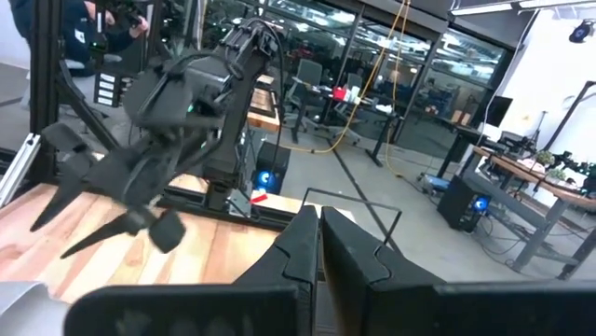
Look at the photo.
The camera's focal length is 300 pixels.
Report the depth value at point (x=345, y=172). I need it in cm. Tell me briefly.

Point (x=345, y=172) has a depth from the camera of 398 cm.

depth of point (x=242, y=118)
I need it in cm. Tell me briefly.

The estimated depth of point (x=242, y=118) from the camera is 62 cm.

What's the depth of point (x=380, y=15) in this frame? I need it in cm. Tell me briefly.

Measured from the camera, point (x=380, y=15) is 469 cm away.

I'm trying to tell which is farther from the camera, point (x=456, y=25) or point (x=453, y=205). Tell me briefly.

Between point (x=456, y=25) and point (x=453, y=205), the one lying at greater depth is point (x=456, y=25).

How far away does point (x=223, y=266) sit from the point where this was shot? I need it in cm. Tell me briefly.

The depth of point (x=223, y=266) is 57 cm.

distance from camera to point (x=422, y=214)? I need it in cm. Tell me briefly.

Relative to the camera, point (x=422, y=214) sits at a depth of 341 cm.

